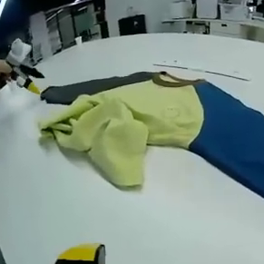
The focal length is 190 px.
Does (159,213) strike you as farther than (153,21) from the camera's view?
No

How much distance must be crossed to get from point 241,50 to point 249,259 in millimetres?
736

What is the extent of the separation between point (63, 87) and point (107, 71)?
0.518 ft

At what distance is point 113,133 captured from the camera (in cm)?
24.0

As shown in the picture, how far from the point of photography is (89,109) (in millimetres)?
378

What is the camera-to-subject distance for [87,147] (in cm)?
26.4

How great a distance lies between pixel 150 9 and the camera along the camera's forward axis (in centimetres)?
250.5

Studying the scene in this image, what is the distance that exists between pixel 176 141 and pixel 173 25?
9.806 ft

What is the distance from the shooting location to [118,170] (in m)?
0.221

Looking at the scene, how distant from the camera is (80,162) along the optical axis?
0.276 metres

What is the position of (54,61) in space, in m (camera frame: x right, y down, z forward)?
(-0.617, -0.520, 1.284)

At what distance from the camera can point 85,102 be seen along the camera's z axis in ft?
1.267

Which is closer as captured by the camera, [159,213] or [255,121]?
[159,213]

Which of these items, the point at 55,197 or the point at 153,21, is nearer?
the point at 55,197

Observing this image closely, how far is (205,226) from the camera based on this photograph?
0.152 meters

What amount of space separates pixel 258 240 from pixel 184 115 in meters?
0.207

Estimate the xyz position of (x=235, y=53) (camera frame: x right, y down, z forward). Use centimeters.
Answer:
(34.3, -30.2, 58.2)
